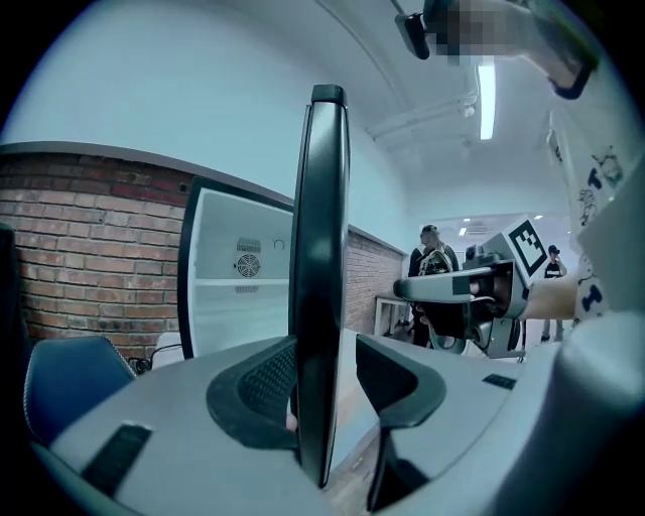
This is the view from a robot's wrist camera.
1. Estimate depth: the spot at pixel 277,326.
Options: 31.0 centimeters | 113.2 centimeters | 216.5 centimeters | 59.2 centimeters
59.2 centimeters
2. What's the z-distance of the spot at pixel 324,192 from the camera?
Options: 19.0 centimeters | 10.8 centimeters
10.8 centimeters
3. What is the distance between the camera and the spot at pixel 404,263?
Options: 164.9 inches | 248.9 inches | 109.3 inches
109.3 inches
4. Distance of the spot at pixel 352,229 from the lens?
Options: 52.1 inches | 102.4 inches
52.1 inches
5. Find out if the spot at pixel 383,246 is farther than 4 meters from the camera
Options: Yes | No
No
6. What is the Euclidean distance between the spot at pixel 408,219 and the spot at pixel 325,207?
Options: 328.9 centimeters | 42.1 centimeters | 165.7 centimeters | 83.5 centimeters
328.9 centimeters
